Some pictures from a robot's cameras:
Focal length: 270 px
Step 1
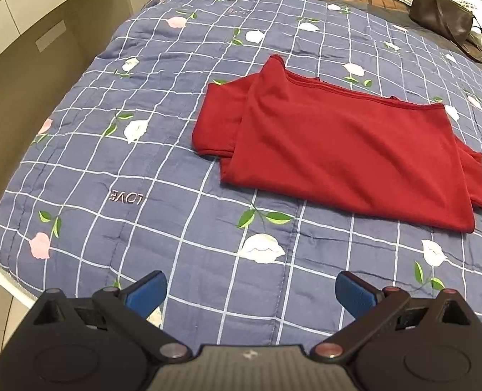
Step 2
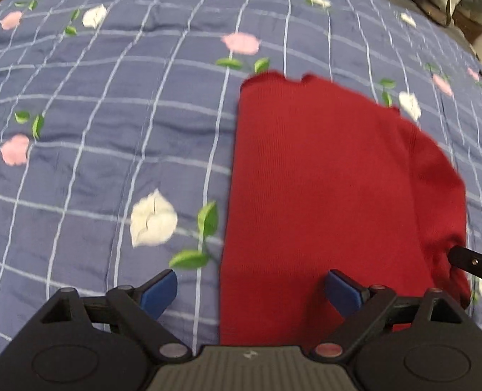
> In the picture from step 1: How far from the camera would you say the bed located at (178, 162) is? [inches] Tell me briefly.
Close to 14.8 inches.
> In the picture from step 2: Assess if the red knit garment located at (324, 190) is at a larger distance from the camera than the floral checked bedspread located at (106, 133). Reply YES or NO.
NO
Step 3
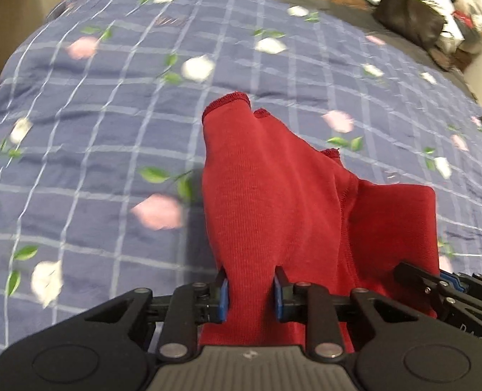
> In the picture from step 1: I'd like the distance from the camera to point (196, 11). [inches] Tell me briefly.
Roughly 23.0 inches from the viewpoint.
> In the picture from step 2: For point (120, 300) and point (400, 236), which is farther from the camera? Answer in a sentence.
Point (400, 236) is the more distant one.
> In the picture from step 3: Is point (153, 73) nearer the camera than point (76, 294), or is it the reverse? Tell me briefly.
Closer: point (76, 294)
